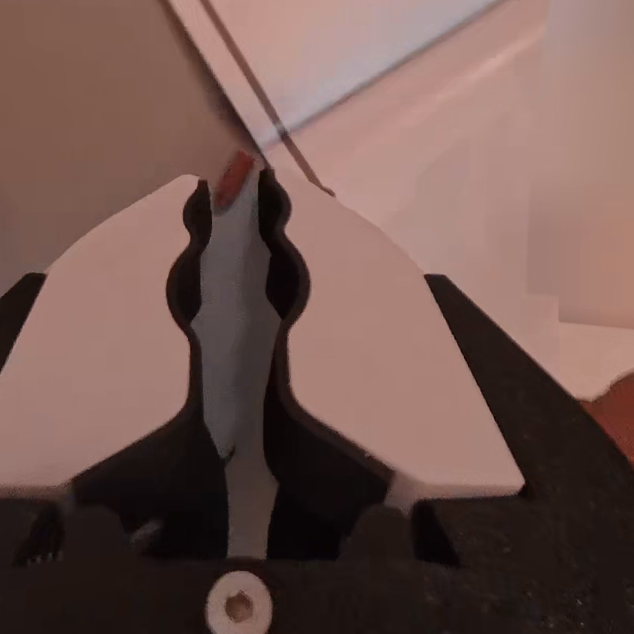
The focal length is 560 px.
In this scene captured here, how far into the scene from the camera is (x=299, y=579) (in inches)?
2.23

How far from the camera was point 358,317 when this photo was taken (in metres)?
0.09

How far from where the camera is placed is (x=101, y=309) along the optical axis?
0.08 metres

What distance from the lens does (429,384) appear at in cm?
8.1

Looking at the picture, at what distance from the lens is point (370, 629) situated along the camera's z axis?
54 millimetres

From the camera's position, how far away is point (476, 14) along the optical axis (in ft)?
0.46

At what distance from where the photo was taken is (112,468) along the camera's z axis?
6.6 centimetres

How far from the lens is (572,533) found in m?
0.07
